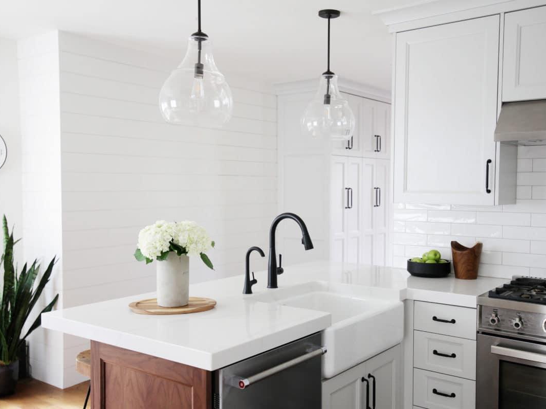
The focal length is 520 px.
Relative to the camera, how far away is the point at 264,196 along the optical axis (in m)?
5.56

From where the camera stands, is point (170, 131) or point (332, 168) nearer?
point (170, 131)

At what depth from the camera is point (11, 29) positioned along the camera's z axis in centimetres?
375

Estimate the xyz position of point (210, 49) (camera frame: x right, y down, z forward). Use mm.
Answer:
(-243, -600, 2029)

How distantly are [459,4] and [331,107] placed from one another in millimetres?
923

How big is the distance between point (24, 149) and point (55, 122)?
47 centimetres

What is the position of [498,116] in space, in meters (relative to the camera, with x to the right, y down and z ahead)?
(1.22, -0.48, 2.81)

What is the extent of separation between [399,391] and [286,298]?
2.51 ft

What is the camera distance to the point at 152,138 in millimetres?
4361

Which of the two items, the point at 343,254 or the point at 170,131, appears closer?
the point at 170,131

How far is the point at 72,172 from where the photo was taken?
382 cm

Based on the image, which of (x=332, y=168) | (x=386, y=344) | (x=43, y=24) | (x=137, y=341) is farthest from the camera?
(x=332, y=168)

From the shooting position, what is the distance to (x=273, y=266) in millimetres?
2581

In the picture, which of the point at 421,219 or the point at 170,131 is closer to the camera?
the point at 421,219

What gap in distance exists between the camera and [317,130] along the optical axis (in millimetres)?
2943

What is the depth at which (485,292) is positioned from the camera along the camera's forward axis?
103 inches

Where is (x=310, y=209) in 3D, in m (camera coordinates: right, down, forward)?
(0.40, 0.06, 5.49)

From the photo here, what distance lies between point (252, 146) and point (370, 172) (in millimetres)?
1457

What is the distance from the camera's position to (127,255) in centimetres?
419

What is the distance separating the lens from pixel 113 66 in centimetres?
407

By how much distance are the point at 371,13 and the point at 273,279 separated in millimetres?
1806

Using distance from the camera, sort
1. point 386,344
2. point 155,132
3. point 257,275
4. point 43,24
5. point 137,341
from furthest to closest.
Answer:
point 155,132 > point 43,24 > point 257,275 > point 386,344 > point 137,341

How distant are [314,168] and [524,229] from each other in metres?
2.67
